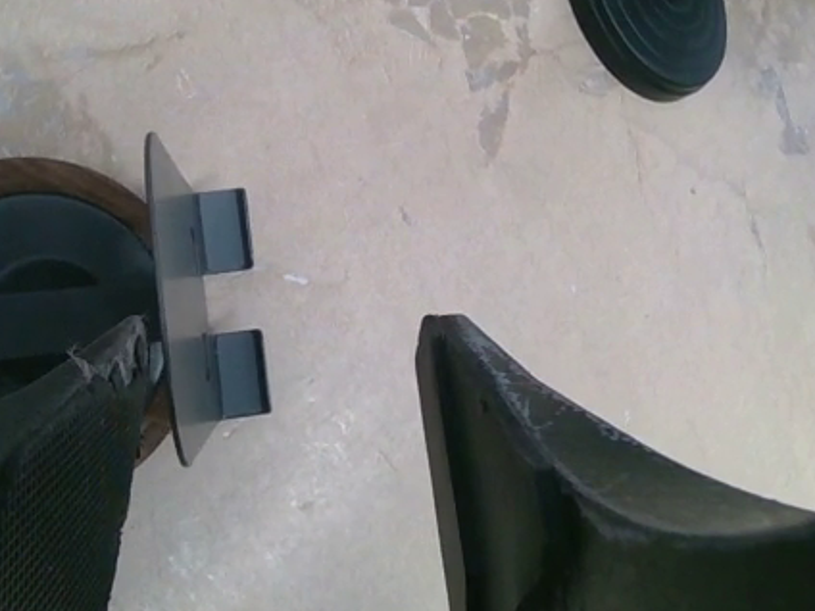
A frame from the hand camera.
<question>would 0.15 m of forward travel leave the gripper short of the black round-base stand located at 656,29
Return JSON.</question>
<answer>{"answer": true}</answer>
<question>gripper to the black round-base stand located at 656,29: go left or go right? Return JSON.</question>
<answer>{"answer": "right"}</answer>
